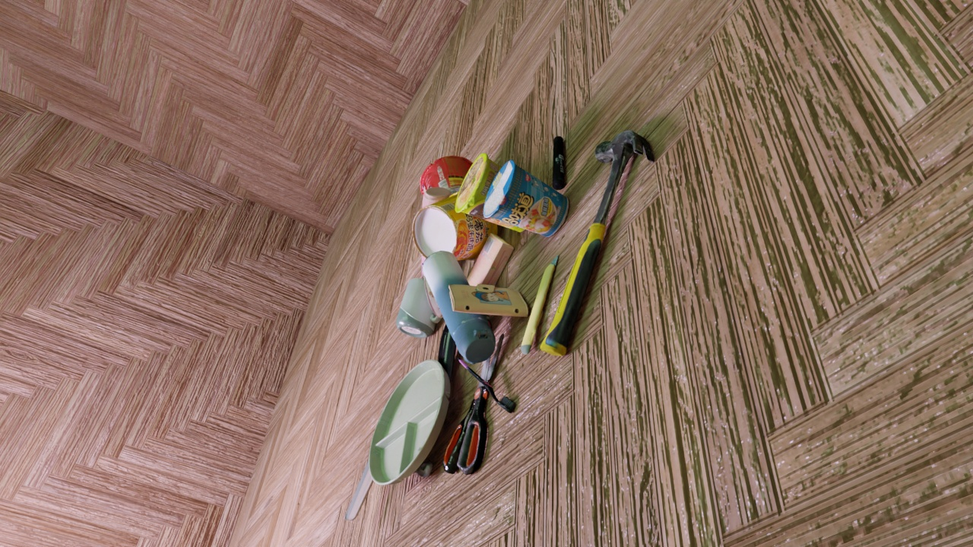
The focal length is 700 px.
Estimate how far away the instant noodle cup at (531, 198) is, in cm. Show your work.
Edge pixels: (491, 184), (558, 230)
Actual span parallel to the image plane: about 12.7 cm
Span in pixels = sqrt((558 - 491)^2 + (230 - 184)^2) = 81 px
Distance = focal length * actual span / span in pixels = 700 * 12.7 / 81 = 109.8 cm
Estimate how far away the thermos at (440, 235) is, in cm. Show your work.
Edge pixels: (456, 194), (456, 268)
Actual span parallel to the image plane: about 15.5 cm
Span in pixels = 268 - 194 = 74 px
Distance = focal length * actual span / span in pixels = 700 * 15.5 / 74 = 146.6 cm
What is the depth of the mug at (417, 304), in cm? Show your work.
Edge pixels: (417, 277), (417, 338)
Actual span parallel to the image plane: about 12.6 cm
Span in pixels = 338 - 277 = 61 px
Distance = focal length * actual span / span in pixels = 700 * 12.6 / 61 = 144.6 cm
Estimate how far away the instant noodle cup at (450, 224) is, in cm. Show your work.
Edge pixels: (413, 229), (497, 229)
Actual span parallel to the image plane: about 15.9 cm
Span in pixels = 497 - 413 = 84 px
Distance = focal length * actual span / span in pixels = 700 * 15.9 / 84 = 132.5 cm
